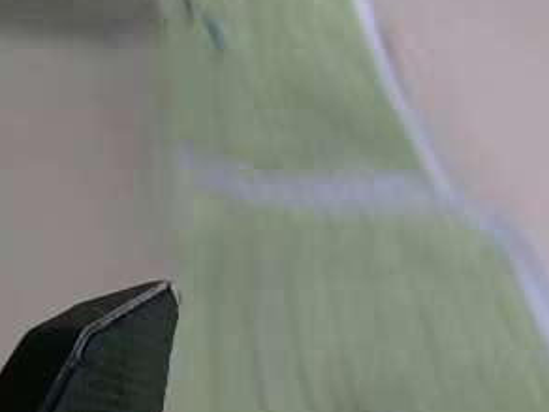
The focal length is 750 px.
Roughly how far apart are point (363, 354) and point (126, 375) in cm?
15.0

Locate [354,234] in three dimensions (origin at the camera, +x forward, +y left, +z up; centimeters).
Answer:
(26.9, -3.0, -1.0)

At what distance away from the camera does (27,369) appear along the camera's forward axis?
0.07 meters

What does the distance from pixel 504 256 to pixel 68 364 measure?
0.23 metres

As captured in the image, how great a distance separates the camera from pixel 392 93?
0.36 metres

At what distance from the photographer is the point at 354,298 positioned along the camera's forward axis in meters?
0.24

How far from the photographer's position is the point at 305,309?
0.781ft

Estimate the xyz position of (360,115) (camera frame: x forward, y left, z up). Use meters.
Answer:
(0.338, -0.040, 0.041)

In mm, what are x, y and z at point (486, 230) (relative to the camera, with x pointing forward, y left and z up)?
(284, -84, -10)

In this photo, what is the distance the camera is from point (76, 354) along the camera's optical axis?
0.07 meters

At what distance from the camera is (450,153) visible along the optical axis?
0.33 meters

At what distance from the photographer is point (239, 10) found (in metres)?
0.40

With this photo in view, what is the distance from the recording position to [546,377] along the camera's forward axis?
224mm

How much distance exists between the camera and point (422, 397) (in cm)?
21.4
